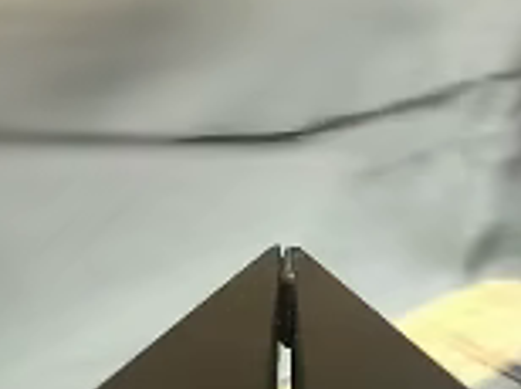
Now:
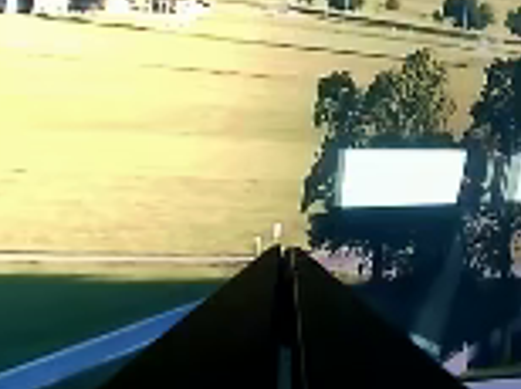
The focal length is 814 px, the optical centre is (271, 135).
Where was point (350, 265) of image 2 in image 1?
out of view
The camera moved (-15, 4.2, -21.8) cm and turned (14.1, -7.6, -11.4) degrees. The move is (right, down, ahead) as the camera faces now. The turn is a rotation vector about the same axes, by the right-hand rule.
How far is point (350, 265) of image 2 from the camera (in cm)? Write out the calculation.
Same point in image 1: out of view, so can't triangulate
Estimated depth ≈ 26.9 cm
